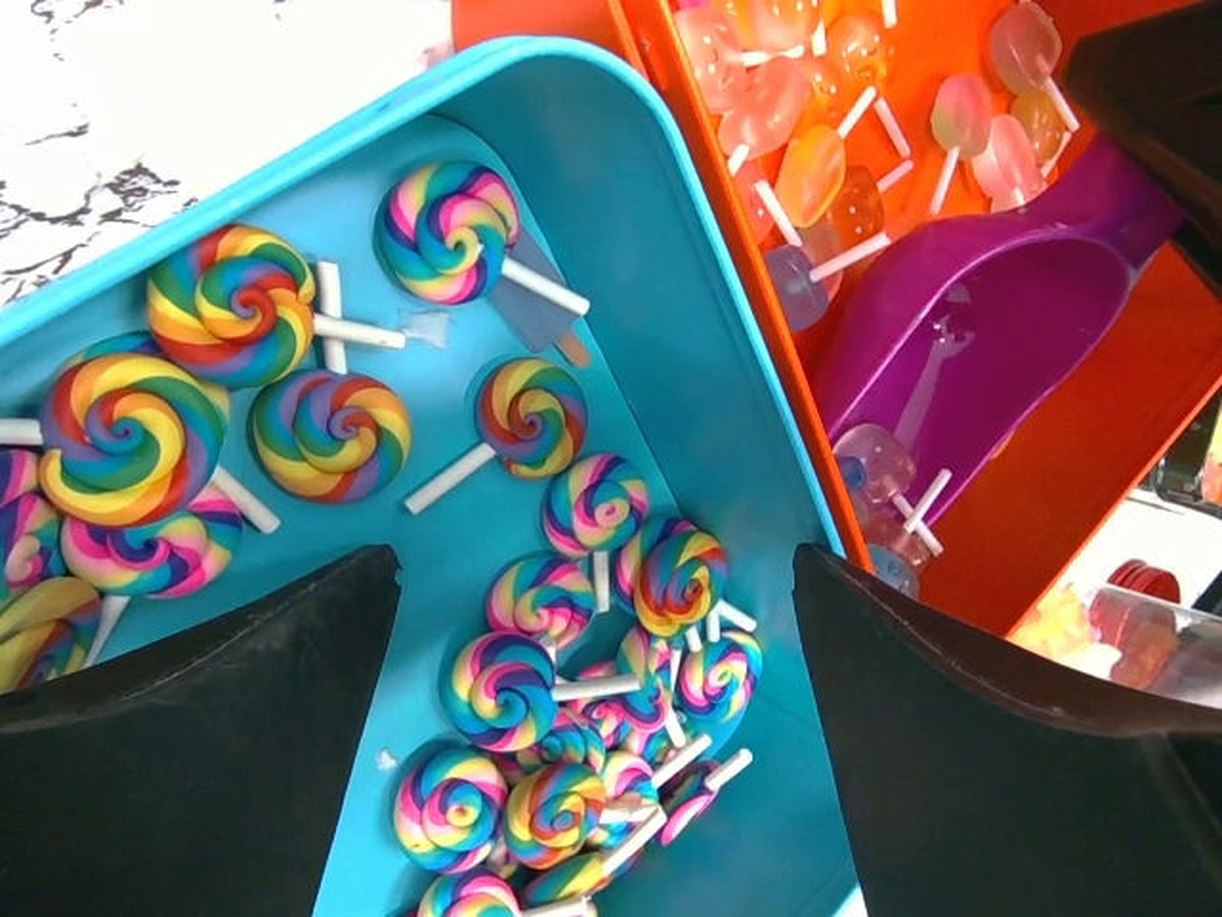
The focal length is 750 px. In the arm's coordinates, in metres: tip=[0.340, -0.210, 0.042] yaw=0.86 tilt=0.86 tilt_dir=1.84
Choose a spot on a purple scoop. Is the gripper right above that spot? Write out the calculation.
Purple scoop: at (978, 310)
Going straight down, the gripper lands at: (530, 534)
Gap right in the picture ~ 0.121 m
Gap up in the picture ~ 0.050 m
Picture right, in the arm's axes = (cos(yaw), sin(yaw)) = (cos(0.86), sin(0.86)) = (0.652, 0.758)
Picture up, in the arm's axes = (-sin(yaw), cos(yaw)) = (-0.758, 0.652)
Move = gap right * picture right + gap up * picture up = 0.121 * (0.652, 0.758) + 0.050 * (-0.758, 0.652) = (0.041, 0.124) m
Target = tip + move = (0.340, -0.210) + (0.041, 0.124) = (0.381, -0.086) m
Length of the move = sqrt(0.041**2 + 0.124**2) = 0.131 m
Lined up (within 0.02 m)? 0.131 >= 0.02, so no
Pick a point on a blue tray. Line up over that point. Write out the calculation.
Blue tray: at (680, 383)
Going straight down, the gripper lands at: (530, 534)
Gap right in the picture ~ 0.018 m
Gap up in the picture ~ 0.036 m
Picture right, in the arm's axes = (cos(yaw), sin(yaw)) = (cos(0.86), sin(0.86)) = (0.652, 0.758)
Picture up, in the arm's axes = (-sin(yaw), cos(yaw)) = (-0.758, 0.652)
Move = gap right * picture right + gap up * picture up = 0.018 * (0.652, 0.758) + 0.036 * (-0.758, 0.652) = (-0.016, 0.037) m
Target = tip + move = (0.340, -0.210) + (-0.016, 0.037) = (0.324, -0.173) m
Length of the move = sqrt((-0.016)**2 + 0.037**2) = 0.040 m
Lined up before the move (within 0.02 m)? 0.040 >= 0.02, so no
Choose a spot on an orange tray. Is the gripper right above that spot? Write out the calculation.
Orange tray: at (1089, 444)
Going straight down, the gripper lands at: (530, 534)
Gap right in the picture ~ 0.185 m
Gap up in the picture ~ 0.009 m
Picture right, in the arm's axes = (cos(yaw), sin(yaw)) = (cos(0.86), sin(0.86)) = (0.652, 0.758)
Picture up, in the arm's axes = (-sin(yaw), cos(yaw)) = (-0.758, 0.652)
Move = gap right * picture right + gap up * picture up = 0.185 * (0.652, 0.758) + 0.009 * (-0.758, 0.652) = (0.114, 0.146) m
Target = tip + move = (0.340, -0.210) + (0.114, 0.146) = (0.454, -0.064) m
Length of the move = sqrt(0.114**2 + 0.146**2) = 0.185 m
Lined up (within 0.02 m)? 0.185 >= 0.02, so no
